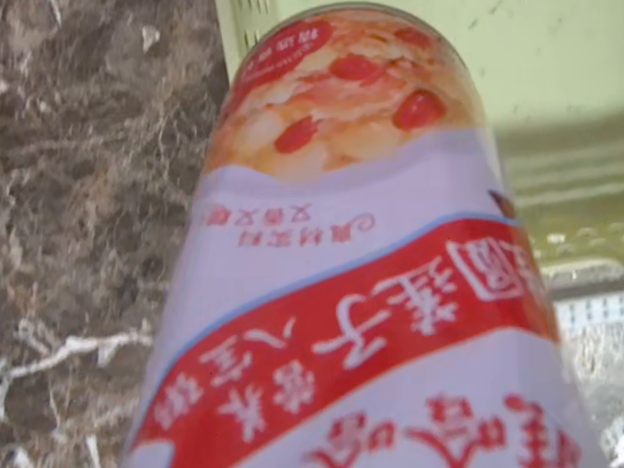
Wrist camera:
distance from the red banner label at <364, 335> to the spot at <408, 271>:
1.0 centimetres
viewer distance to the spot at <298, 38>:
13.1 centimetres
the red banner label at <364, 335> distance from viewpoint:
7.7 centimetres
